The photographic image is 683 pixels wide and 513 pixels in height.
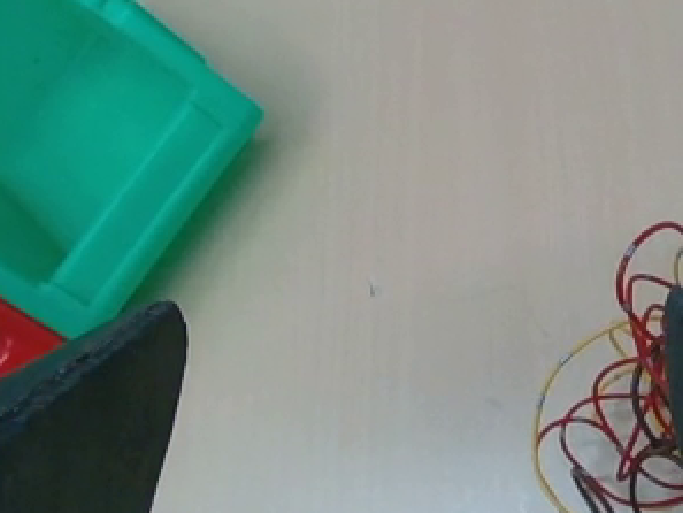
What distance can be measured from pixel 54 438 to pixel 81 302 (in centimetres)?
27.9

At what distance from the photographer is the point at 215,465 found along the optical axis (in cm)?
36.0

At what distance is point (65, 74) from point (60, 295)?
0.174 meters

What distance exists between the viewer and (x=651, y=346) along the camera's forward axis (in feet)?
0.911

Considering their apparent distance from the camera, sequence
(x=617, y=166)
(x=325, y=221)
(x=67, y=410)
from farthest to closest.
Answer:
(x=325, y=221), (x=617, y=166), (x=67, y=410)

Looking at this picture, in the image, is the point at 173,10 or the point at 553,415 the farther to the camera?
the point at 173,10

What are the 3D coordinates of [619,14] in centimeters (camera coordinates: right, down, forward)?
(10.4, -9.1, 32.8)

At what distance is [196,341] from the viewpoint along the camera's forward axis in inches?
15.27

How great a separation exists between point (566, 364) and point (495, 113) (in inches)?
4.09

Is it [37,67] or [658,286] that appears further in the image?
[37,67]

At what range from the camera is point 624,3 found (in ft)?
1.076

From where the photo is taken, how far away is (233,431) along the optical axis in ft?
1.185

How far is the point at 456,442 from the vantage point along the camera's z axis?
12.09 inches

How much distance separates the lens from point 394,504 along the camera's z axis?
312 mm

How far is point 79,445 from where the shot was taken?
0.370 ft

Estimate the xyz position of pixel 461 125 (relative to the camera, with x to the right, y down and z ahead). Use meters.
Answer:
(0.047, -0.051, 0.351)

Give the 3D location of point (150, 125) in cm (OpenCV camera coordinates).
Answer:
(-9.1, -6.4, 45.0)

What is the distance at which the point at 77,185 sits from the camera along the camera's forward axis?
46.5 cm

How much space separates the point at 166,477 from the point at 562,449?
0.164 metres

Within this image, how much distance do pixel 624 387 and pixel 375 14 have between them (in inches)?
7.95

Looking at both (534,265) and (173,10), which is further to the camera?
(173,10)

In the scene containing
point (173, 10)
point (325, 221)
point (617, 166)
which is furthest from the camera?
point (173, 10)

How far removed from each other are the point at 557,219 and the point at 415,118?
0.266 ft
